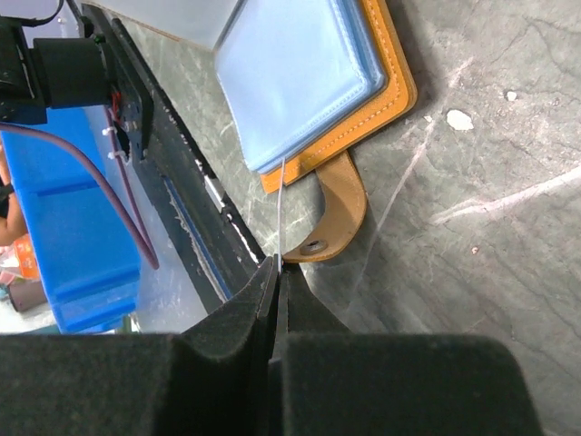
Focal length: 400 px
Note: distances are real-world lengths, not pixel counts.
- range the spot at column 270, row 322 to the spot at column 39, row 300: 3.26 m
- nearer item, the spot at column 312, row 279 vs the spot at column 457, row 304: The spot at column 457, row 304
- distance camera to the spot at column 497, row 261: 0.11 m
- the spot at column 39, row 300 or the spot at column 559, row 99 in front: The spot at column 559, row 99
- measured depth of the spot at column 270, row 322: 0.09 m
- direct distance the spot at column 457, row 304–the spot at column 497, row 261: 0.02 m
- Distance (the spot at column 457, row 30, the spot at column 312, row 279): 0.12 m
